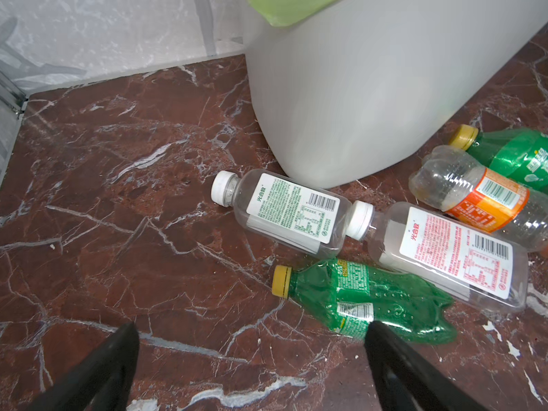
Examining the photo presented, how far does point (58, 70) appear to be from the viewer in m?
0.39

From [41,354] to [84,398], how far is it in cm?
27.6

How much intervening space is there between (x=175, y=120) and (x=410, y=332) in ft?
1.26

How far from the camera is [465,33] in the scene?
136mm

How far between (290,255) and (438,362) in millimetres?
169

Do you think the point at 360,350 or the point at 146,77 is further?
the point at 146,77

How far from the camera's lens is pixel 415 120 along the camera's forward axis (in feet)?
0.70

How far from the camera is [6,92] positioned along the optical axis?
377 millimetres

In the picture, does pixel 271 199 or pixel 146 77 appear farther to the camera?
pixel 146 77

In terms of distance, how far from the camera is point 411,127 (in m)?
0.22

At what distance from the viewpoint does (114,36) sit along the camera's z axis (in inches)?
14.80

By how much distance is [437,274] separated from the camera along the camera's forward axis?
232 mm

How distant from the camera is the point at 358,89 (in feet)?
0.54

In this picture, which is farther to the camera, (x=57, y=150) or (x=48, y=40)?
(x=48, y=40)

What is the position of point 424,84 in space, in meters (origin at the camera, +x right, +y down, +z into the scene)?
(0.101, -0.077, 0.167)

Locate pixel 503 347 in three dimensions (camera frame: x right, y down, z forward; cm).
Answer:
(22.2, 13.0, 24.8)

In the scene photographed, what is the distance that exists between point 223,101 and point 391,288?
1.104ft
